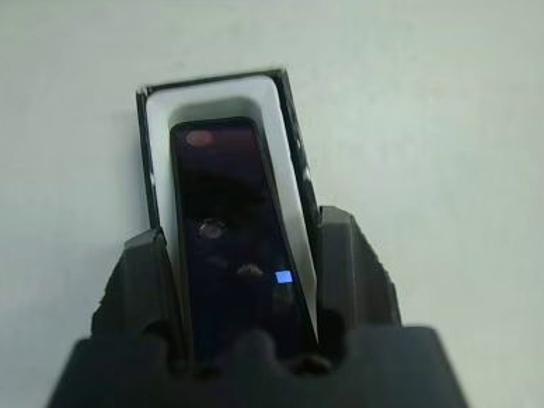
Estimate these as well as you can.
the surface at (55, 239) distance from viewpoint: 14 cm
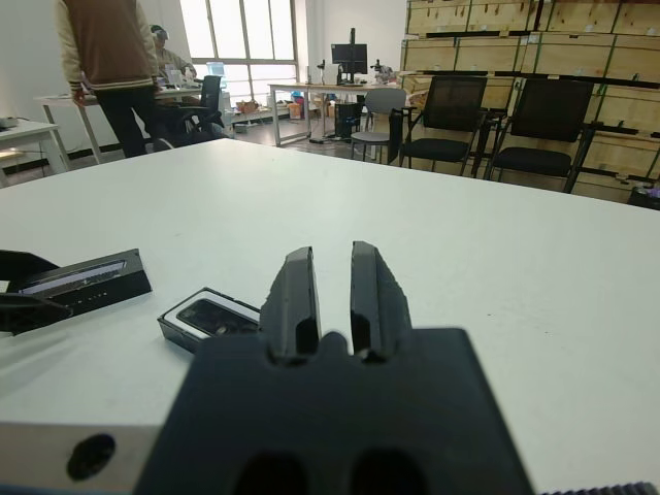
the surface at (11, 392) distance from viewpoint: 21 cm
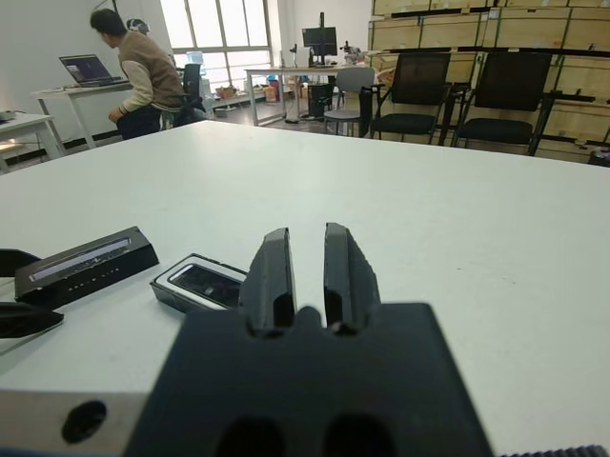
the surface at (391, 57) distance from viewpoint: 259 cm
